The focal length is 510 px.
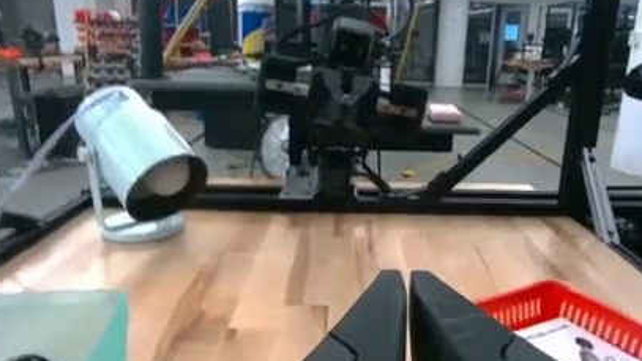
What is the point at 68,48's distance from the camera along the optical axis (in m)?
3.981

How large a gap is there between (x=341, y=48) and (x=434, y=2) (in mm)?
3258

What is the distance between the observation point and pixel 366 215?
1.941 ft

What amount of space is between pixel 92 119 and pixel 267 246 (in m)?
0.246

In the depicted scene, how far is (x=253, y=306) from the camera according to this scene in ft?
1.375

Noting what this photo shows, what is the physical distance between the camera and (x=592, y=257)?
49.3 cm

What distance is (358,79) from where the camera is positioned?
0.553 metres

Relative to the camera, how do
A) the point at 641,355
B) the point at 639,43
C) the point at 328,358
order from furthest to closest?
the point at 639,43 → the point at 641,355 → the point at 328,358

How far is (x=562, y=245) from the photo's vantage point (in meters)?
0.520

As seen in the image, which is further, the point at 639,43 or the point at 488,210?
the point at 639,43

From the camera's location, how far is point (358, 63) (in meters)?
0.550

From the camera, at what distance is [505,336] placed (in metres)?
0.071

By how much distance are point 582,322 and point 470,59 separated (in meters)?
3.547

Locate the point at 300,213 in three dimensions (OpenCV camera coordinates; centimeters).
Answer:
(-2.3, 3.9, 59.8)

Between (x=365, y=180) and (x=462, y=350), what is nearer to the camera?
(x=462, y=350)

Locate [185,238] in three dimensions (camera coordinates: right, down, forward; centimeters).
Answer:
(-13.8, 6.1, 53.5)

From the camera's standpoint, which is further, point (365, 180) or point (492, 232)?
point (365, 180)

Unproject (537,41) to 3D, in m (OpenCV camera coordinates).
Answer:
(1.557, -0.998, 3.601)

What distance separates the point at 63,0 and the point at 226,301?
4177 millimetres

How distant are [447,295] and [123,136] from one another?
20.24 inches

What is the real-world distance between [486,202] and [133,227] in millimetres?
408

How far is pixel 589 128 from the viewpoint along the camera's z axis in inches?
25.97

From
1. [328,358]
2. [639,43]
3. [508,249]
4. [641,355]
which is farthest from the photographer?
[639,43]
